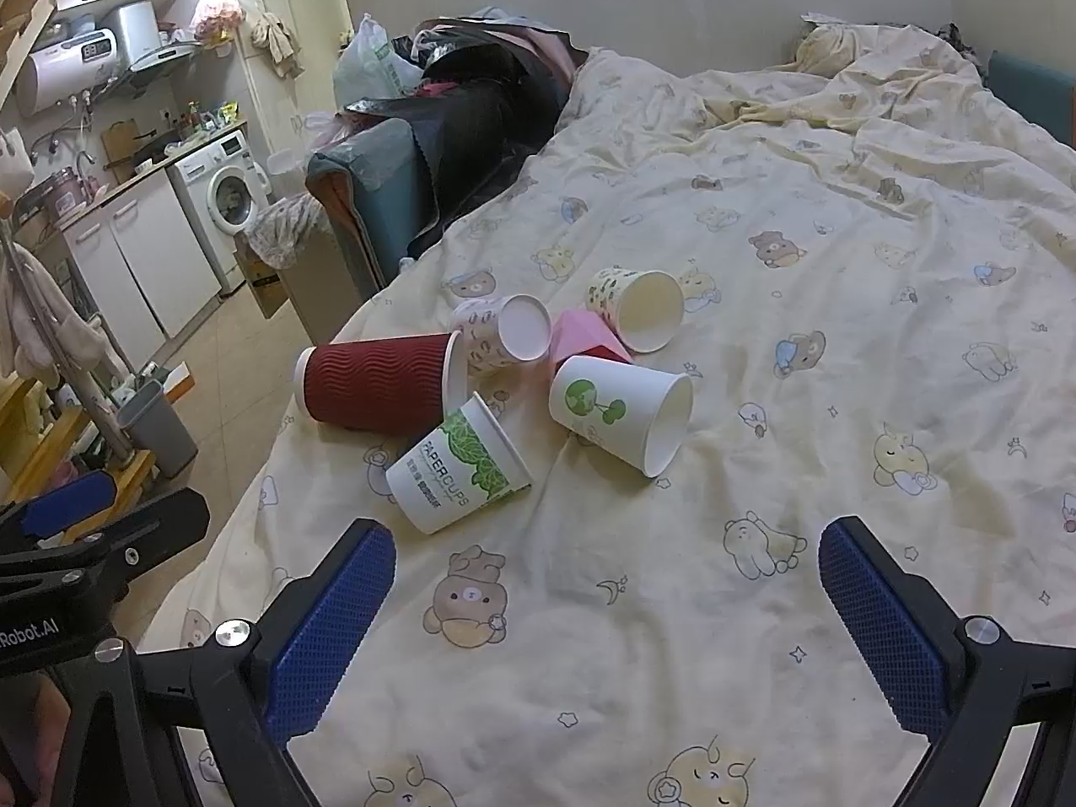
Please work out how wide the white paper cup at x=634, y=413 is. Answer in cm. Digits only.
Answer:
5.7
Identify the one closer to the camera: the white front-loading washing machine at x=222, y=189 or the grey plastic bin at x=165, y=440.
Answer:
grey plastic bin
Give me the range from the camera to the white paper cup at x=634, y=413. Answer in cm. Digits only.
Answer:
31.8
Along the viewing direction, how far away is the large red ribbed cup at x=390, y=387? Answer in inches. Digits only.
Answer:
13.7
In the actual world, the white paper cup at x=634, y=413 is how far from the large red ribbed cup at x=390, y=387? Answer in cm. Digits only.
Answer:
17.4
